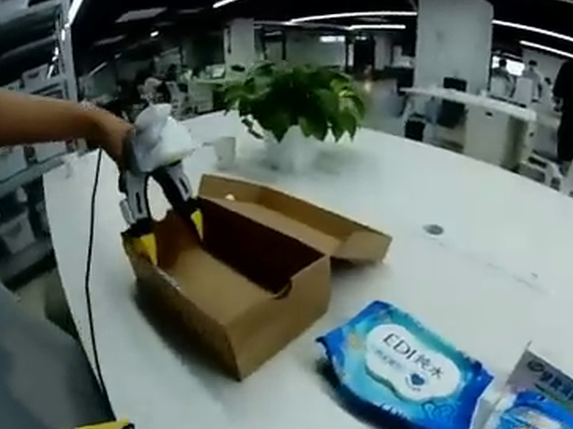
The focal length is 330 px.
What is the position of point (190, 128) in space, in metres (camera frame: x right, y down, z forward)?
(-0.484, -0.444, 1.604)

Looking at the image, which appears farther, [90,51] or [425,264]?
[90,51]

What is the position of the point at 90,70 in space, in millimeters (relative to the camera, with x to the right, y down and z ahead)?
(-3554, -2774, 4934)

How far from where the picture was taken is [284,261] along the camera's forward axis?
44.0 cm

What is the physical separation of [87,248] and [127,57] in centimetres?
603.6

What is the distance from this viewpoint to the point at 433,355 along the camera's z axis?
300 mm

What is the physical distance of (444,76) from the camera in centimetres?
493.8

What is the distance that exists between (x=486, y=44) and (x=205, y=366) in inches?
235.50

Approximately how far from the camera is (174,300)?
1.226ft

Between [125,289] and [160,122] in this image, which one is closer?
[160,122]

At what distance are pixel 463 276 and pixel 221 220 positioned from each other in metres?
0.391

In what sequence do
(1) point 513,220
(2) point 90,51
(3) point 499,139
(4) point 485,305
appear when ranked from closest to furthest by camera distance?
(4) point 485,305, (1) point 513,220, (3) point 499,139, (2) point 90,51

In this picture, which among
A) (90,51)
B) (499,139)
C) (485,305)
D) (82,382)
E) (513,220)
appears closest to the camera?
(82,382)

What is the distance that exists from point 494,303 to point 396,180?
1.544ft

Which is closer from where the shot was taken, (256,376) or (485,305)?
(256,376)

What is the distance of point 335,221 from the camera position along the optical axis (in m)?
0.561

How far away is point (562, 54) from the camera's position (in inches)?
154.84

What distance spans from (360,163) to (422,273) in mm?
532

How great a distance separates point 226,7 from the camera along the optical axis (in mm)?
5464

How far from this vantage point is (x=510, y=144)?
2695 mm

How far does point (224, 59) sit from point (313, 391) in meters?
6.567

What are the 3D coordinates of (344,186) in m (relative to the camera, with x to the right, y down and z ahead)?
(0.138, -0.067, 0.789)

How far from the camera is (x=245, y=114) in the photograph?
83.0cm
